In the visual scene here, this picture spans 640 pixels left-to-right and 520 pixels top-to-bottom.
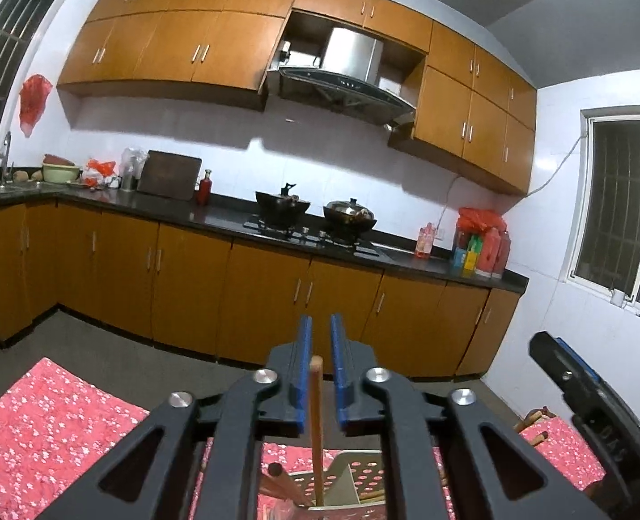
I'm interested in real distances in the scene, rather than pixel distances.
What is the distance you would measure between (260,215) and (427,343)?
124.8 cm

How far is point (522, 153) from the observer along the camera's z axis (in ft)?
5.100

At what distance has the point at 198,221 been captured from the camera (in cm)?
117.8

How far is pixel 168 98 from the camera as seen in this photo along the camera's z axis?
1.443 meters

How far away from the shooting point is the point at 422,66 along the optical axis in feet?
4.413

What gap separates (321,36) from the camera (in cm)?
139.6

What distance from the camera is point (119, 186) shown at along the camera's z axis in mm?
1474

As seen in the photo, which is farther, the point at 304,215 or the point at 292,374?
the point at 304,215

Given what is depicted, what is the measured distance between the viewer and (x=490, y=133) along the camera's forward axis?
1.483 meters

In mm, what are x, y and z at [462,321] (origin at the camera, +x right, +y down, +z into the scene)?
(892, 393, 1539)

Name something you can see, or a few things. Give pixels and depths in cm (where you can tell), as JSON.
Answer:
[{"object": "white perforated utensil holder", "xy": [349, 476], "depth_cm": 21.0}, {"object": "red floral tablecloth", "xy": [53, 423]}, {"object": "stove", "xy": [312, 238], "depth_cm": 141.4}, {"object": "wooden chopstick", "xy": [316, 409]}]

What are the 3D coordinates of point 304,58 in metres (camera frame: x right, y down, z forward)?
(-0.106, -1.375, 1.528)

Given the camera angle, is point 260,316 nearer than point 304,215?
Yes

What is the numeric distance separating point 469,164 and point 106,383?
239.9 centimetres

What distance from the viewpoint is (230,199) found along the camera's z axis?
5.499ft

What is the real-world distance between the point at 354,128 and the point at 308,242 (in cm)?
93.3

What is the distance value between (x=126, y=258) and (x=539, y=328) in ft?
8.206
